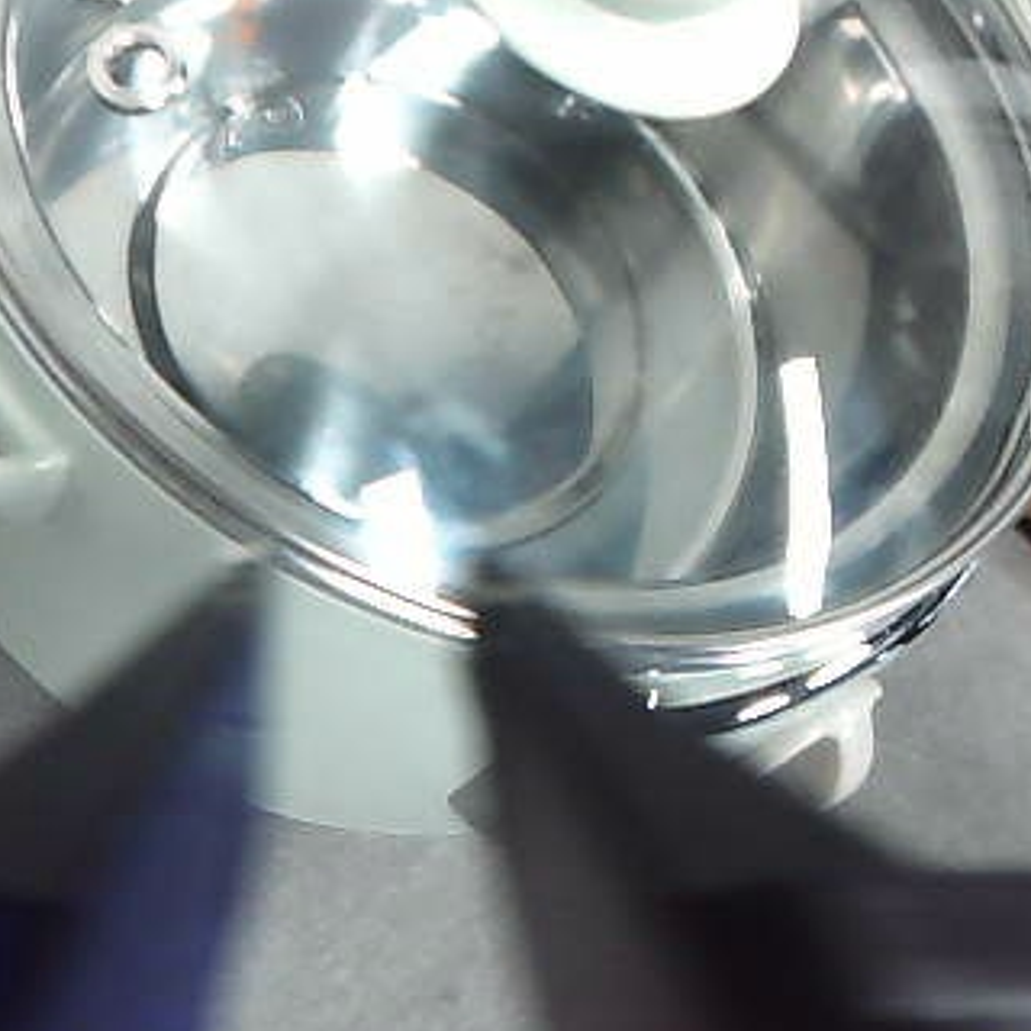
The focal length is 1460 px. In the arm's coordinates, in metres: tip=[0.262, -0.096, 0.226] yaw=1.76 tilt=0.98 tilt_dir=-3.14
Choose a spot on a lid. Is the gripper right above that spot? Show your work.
Lid: pixel (507, 143)
Spot straight below the gripper: (87, 998)
Gap right in the picture ≈ 0.087 m
Gap up in the picture ≈ 0.212 m
Picture right, in the arm's axes = (cos(yaw), sin(yaw)) = (cos(1.76), sin(1.76)) = (-0.188, 0.982)
Picture up, in the arm's axes = (-sin(yaw), cos(yaw)) = (-0.982, -0.188)
Move = gap right · picture right + gap up · picture up = 0.087 · (-0.188, 0.982) + 0.212 · (-0.982, -0.188) = (-0.225, 0.046) m
Target = tip + move = (0.262, -0.096) + (-0.225, 0.046) = (0.037, -0.050) m
Length of the move = √((-0.225)² + 0.046²) = 0.230 m
Lined up (within 0.02 m)? 0.230 ≥ 0.02, so no
